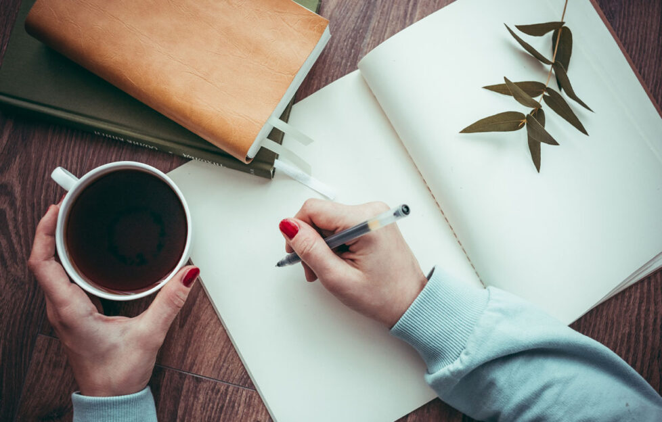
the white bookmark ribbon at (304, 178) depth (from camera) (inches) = 15.7
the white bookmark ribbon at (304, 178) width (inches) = 0.4
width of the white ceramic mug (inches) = 4.0
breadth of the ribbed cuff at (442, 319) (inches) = 2.5
